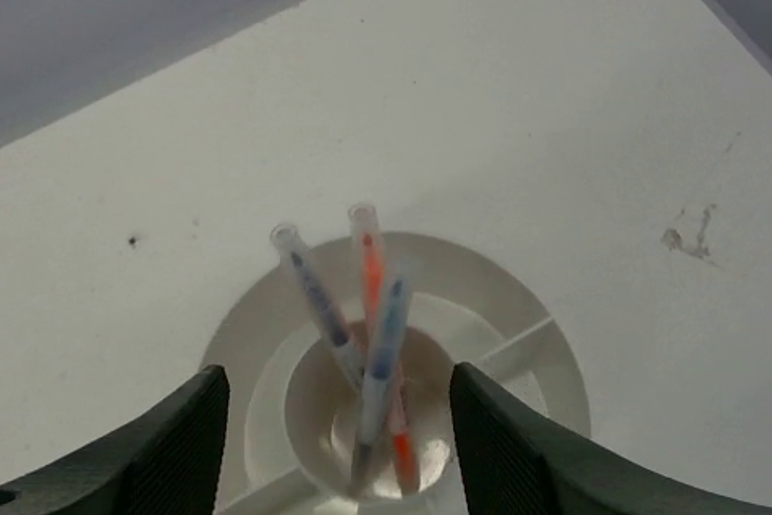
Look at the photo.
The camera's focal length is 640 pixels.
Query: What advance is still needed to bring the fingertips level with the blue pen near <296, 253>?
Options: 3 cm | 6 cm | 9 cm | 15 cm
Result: 9 cm
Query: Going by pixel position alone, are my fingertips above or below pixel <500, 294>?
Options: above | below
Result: below
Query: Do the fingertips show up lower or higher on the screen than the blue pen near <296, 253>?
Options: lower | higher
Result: lower
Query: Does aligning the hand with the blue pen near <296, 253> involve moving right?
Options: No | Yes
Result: No
